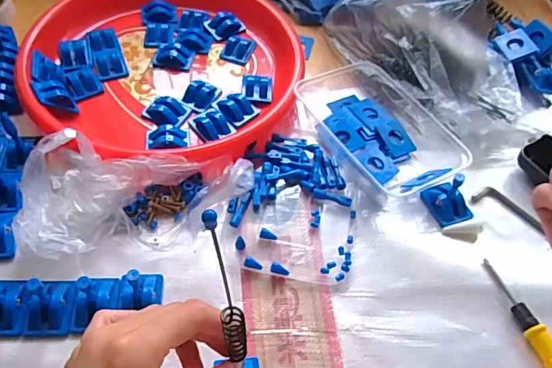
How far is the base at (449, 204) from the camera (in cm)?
43.4
